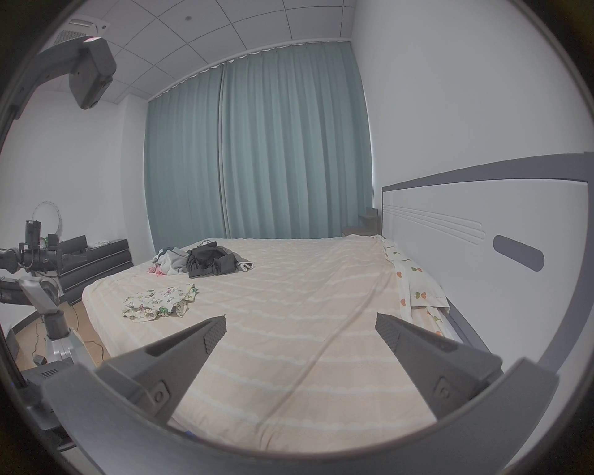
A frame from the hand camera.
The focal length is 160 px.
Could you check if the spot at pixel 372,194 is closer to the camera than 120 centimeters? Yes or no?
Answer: no
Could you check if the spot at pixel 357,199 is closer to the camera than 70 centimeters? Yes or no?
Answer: no
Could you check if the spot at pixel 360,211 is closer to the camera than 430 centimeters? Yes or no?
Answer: yes
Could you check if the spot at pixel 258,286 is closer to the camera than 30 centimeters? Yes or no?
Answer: no
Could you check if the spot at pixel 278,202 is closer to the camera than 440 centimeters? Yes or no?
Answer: yes
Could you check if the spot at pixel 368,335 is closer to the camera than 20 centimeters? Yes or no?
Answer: no
